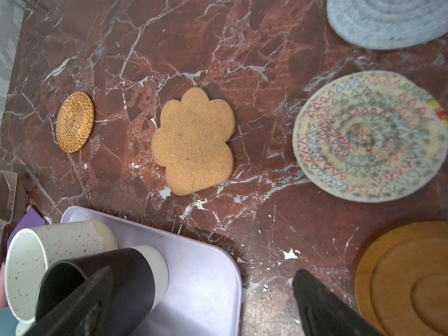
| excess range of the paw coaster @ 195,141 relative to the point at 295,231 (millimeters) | 37 |
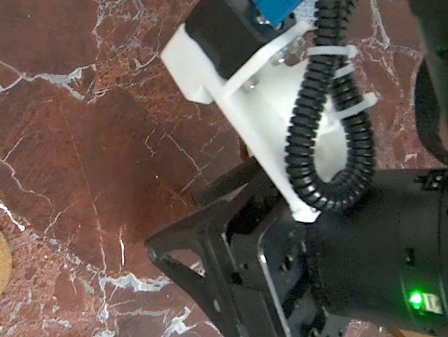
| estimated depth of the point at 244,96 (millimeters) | 182 |
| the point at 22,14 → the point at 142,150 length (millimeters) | 107 |
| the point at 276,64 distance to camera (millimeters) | 179 |
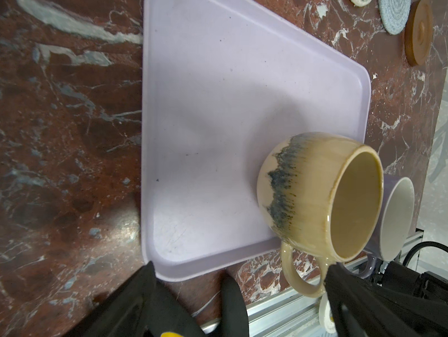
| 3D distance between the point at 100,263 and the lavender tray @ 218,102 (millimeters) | 149 |
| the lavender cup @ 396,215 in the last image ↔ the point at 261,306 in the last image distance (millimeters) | 198 |
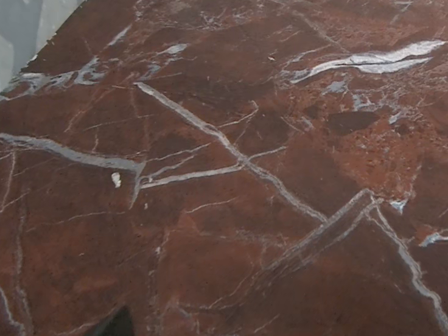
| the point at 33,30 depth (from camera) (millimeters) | 373 |
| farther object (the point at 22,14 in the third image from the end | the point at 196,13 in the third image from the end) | point at 22,14 in the third image from the end |
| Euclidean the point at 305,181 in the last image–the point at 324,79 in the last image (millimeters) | 66 |
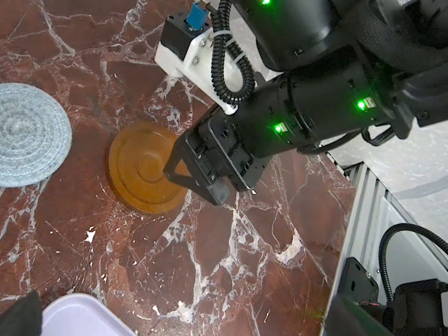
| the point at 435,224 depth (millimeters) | 697 |
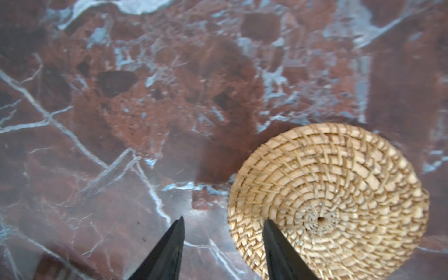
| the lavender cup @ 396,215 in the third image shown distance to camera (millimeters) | 215 |
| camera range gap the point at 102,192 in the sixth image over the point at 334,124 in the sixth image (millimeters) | 35 |
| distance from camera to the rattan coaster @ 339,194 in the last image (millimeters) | 86 |
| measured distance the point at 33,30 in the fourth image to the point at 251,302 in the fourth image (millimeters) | 299 |
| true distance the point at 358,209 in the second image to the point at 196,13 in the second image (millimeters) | 93 |
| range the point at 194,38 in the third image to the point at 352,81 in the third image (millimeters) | 237 |
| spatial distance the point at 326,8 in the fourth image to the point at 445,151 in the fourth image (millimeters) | 130 |
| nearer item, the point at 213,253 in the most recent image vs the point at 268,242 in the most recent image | point at 268,242 in the most recent image |
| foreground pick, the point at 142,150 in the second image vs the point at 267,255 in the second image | point at 267,255 in the second image |
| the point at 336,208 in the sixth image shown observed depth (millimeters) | 89 |
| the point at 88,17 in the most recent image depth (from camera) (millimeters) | 92 |
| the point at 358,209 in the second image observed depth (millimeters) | 177 |
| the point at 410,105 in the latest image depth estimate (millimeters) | 79 |
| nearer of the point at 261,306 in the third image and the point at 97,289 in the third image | point at 97,289 in the third image |
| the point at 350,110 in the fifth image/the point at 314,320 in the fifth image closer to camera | point at 350,110 in the fifth image |
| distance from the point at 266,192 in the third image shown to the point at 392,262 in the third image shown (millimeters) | 430 |
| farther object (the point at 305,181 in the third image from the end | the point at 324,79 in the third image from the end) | point at 324,79 in the third image from the end |
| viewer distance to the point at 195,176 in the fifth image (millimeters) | 259 |
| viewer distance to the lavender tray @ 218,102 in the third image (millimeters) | 168 |
